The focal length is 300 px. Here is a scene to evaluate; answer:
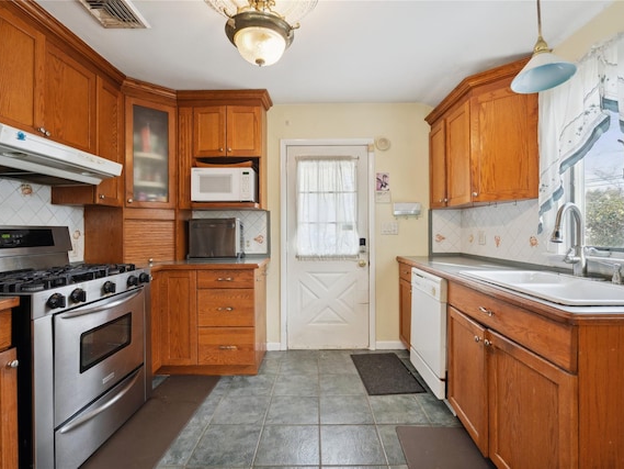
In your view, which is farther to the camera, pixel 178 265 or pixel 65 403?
pixel 178 265

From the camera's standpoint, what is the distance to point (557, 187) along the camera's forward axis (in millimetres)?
1832

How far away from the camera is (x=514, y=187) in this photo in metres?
2.11

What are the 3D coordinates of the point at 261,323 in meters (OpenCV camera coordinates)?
(-0.46, 0.80, 2.74)

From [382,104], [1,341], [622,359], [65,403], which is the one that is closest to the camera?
[622,359]

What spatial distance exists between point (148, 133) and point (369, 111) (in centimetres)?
205

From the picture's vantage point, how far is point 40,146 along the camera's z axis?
1455mm

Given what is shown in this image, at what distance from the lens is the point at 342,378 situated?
243cm

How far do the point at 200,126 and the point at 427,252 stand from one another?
2468 millimetres

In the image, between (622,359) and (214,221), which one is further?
(214,221)

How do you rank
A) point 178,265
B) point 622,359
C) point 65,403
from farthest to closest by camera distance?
point 178,265, point 65,403, point 622,359

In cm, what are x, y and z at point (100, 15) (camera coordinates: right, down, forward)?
(-121, -125, 172)

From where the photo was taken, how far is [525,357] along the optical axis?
120 centimetres

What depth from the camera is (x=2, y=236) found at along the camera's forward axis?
5.87 feet

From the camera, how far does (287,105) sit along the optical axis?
3033 millimetres

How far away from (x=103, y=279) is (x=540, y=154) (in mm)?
2764

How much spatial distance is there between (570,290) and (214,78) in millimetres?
2780

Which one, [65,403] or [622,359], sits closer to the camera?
[622,359]

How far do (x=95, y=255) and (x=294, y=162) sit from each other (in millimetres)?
1896

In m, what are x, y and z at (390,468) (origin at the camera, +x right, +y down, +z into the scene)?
(0.40, 1.17, 1.52)

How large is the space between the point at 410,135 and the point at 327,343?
2238mm

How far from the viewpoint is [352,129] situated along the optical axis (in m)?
3.03

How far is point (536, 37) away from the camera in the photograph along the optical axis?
6.25 ft
